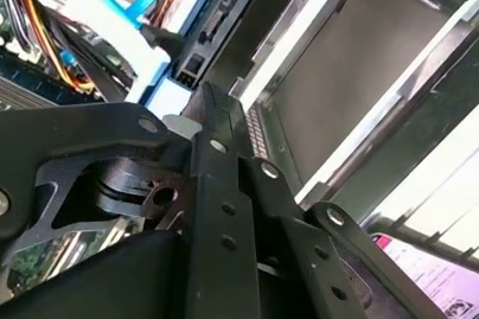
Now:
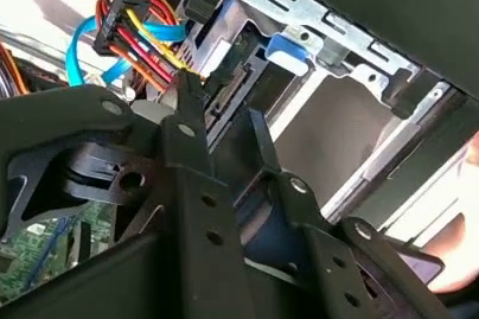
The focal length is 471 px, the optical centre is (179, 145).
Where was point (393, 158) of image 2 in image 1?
[438, 68]
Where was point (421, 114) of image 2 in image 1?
[475, 8]
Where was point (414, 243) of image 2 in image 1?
[474, 254]
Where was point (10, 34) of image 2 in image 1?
out of view
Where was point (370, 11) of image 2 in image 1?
out of view
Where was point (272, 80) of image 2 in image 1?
out of view
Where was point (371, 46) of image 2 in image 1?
out of view
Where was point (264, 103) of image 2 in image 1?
out of view
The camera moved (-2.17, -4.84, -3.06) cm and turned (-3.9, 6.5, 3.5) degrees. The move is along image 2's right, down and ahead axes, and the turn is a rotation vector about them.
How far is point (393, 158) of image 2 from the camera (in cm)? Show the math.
Same point in image 1: (438, 68)
Lens distortion: small
Without the rotation = (438, 68) rotated by (3.9, -6.5, -3.5) degrees = (370, 26)
Disparity in y = 26 − 158 = -132 px
Pixels from centre = 26 − 145 = -119 px
Depth = (focal length × move down − pixels from centre × move ahead) ÷ disparity = (471 × (-4.84) − (-119) × (-3.06)) ÷ (-132) = (-2279.64 − 364.14) ÷ (-132) = -2643.78 ÷ (-132) = 20.0 cm
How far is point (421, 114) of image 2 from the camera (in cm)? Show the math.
Same point in image 1: (475, 8)
Lens distortion: small
Without the rotation = (475, 8) rotated by (3.9, -6.5, -3.5) degrees = (402, -34)
Disparity in y = -34 − 114 = -148 px
Pixels from centre = -34 − 145 = -179 px
Depth = (focal length × move down − pixels from centre × move ahead) ÷ disparity = (471 × (-4.84) − (-179) × (-3.06)) ÷ (-148) = (-2279.64 − 547.74) ÷ (-148) = -2827.38 ÷ (-148) = 19.1 cm
